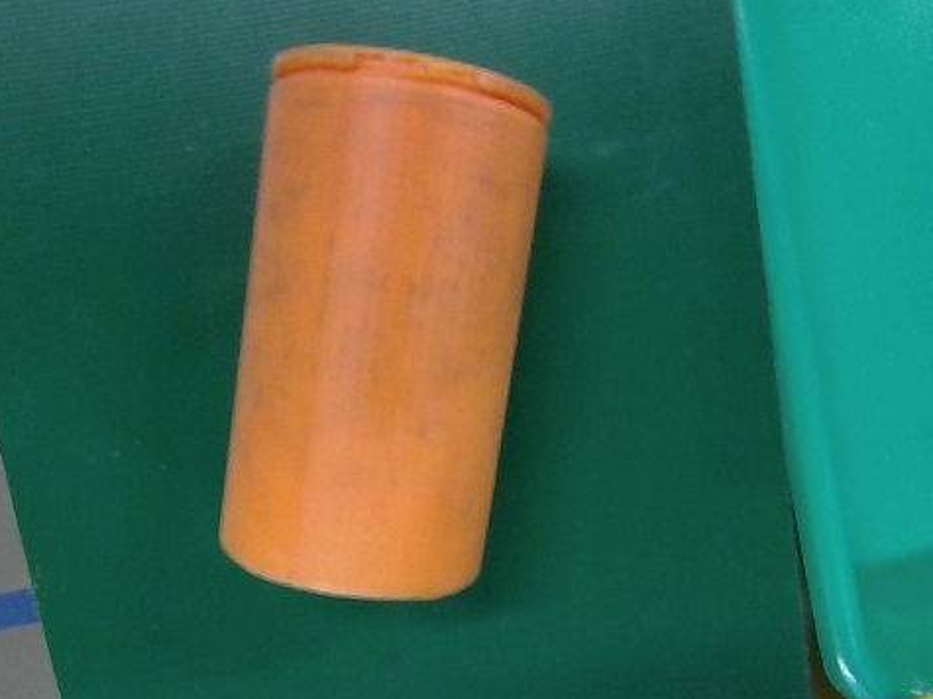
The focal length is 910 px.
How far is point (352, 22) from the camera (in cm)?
16.2
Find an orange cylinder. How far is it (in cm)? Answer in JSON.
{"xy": [401, 167], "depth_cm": 13.2}
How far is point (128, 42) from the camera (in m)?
0.16
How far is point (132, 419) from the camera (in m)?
0.17
